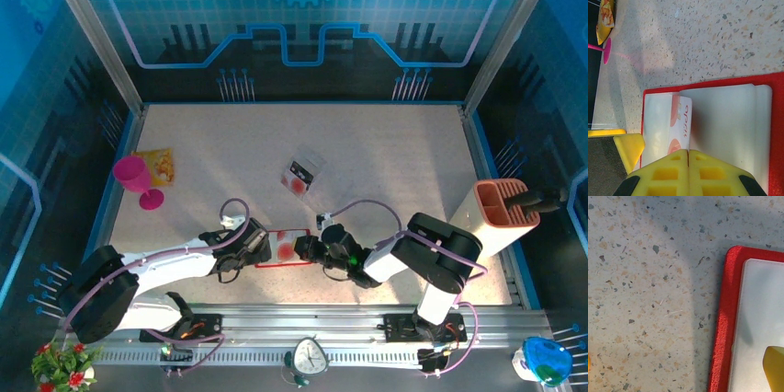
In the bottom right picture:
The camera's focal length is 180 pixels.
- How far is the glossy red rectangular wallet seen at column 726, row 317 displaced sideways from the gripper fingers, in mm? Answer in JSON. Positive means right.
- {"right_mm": 28}
